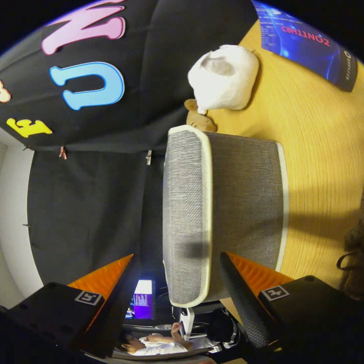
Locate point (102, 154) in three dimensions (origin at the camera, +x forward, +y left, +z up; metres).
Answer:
(1.125, 0.592, 0.241)

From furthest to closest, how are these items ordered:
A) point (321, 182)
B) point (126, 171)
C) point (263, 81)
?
point (126, 171), point (263, 81), point (321, 182)

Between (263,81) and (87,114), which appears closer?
(263,81)

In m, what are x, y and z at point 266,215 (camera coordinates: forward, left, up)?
(0.220, -0.125, -0.055)

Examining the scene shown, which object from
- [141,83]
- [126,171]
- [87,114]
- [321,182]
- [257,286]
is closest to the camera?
[257,286]

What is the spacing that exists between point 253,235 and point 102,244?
3.653 ft

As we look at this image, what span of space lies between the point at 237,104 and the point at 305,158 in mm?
190

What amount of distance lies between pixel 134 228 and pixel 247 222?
98.5 centimetres

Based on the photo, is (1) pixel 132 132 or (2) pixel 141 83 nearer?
(2) pixel 141 83

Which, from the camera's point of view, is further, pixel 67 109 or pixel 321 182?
pixel 67 109

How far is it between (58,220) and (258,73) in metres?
1.453

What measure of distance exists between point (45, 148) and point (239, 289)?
1.615 metres

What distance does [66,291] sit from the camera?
0.058 metres

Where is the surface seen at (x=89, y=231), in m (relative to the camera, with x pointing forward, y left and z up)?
(1.005, 0.663, -0.398)

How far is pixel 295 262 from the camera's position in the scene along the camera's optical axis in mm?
186

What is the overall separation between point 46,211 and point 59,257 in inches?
17.25

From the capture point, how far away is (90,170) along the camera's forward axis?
1.094 metres

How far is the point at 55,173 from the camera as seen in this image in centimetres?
105.3

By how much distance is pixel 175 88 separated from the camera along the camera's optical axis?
58.4cm

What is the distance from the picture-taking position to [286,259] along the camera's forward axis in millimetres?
213

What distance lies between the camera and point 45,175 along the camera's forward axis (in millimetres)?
1035

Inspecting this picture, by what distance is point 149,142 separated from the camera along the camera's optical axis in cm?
109.3

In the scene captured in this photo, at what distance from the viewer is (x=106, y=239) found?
1.013 m
